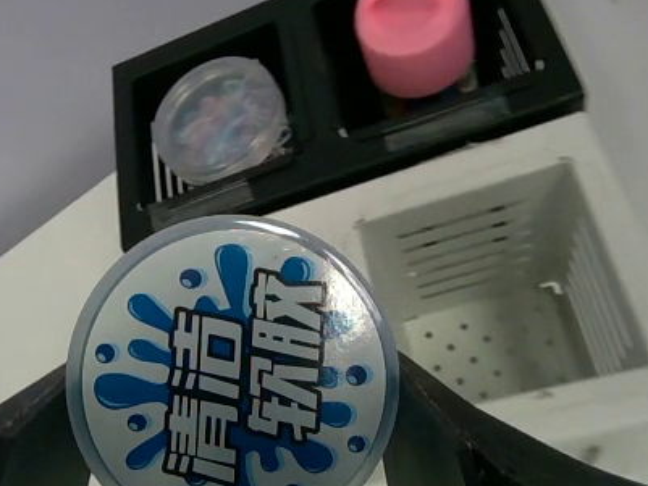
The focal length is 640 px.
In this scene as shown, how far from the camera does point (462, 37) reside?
0.249 metres

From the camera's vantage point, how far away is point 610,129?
0.368m

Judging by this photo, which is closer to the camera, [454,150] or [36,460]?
[36,460]

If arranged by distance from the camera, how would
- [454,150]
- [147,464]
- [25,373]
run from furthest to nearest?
[25,373], [454,150], [147,464]

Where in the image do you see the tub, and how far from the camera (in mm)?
(235,378), 114 mm

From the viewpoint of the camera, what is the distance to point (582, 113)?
23.1 cm

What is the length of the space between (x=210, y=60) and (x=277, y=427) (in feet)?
0.747

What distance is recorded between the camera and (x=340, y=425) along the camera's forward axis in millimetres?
116

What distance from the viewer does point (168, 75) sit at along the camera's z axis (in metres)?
0.304

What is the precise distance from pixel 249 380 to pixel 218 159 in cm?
16.9

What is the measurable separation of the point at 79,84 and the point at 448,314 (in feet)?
0.939

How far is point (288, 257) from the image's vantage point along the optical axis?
0.398ft

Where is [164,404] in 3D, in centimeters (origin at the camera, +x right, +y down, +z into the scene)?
(-2.9, 2.9, 11.3)

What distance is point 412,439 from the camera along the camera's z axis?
112 mm

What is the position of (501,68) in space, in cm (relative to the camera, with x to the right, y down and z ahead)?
(6.9, -6.8, 26.1)

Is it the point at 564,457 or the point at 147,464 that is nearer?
the point at 564,457

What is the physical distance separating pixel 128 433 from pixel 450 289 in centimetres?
21.0

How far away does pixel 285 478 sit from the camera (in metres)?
0.113
